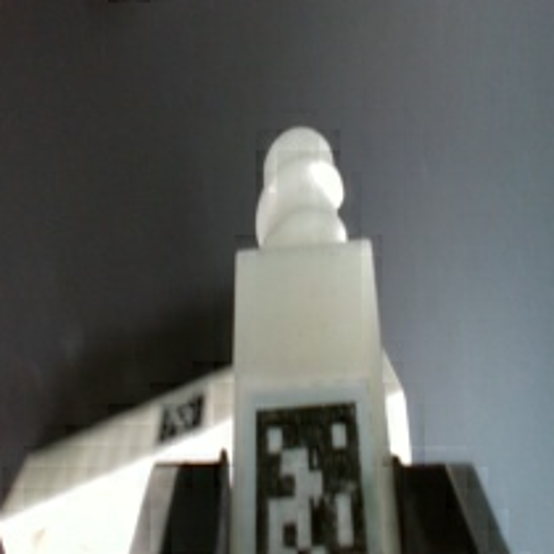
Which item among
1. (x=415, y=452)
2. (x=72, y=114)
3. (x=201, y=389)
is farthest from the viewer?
(x=415, y=452)

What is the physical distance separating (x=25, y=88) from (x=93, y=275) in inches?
2.12

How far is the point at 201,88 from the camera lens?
0.189 metres

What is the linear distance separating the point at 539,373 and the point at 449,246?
0.238ft

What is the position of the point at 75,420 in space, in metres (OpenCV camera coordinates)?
(-0.102, 0.041, 0.213)

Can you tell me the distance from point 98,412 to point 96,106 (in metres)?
0.086

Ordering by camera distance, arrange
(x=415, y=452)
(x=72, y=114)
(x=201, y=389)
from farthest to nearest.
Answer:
(x=415, y=452), (x=201, y=389), (x=72, y=114)

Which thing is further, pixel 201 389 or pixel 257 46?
pixel 201 389

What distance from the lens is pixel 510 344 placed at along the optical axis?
227mm

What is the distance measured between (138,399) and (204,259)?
5.5 cm

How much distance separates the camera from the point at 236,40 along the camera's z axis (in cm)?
18.6

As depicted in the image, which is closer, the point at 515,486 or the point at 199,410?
the point at 199,410

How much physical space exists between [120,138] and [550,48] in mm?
204

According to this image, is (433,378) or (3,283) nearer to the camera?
(3,283)

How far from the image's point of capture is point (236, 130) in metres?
0.193

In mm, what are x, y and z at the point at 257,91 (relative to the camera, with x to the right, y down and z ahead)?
(-9, -48, 191)

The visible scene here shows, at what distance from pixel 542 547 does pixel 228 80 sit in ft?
0.807

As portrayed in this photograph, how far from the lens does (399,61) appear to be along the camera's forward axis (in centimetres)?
19.4

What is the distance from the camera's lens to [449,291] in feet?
0.717

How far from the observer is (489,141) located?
0.672ft

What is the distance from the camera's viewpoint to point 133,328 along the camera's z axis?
0.679 feet

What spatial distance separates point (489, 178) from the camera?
8.21 inches

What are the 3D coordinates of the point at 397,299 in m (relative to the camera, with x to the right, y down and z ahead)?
(0.063, 0.007, 0.217)
